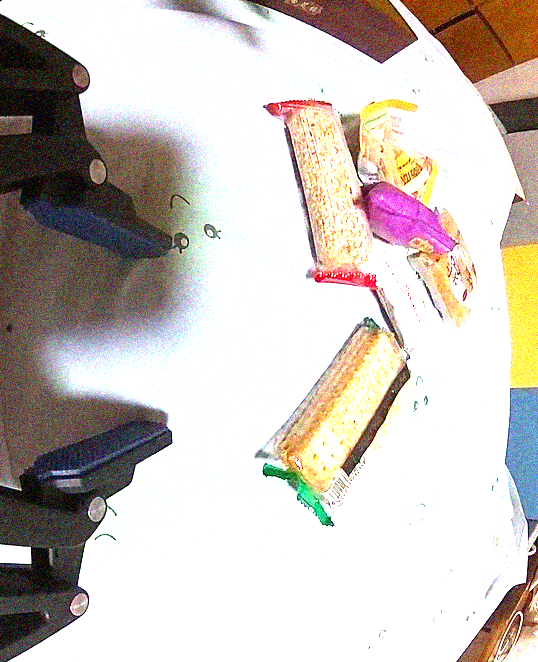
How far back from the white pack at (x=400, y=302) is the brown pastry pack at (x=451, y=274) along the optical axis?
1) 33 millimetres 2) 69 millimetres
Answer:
1
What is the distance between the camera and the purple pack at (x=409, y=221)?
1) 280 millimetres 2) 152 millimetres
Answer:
2
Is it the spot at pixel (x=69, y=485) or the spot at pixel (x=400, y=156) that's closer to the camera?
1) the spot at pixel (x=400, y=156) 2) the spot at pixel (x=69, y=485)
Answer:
2
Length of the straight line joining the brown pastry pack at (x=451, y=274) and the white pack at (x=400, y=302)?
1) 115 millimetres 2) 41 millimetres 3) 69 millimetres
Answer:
3
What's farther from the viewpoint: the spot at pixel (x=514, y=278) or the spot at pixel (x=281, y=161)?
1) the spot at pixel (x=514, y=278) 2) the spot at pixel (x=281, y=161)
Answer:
1
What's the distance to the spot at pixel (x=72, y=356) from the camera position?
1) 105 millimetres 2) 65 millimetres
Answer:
1
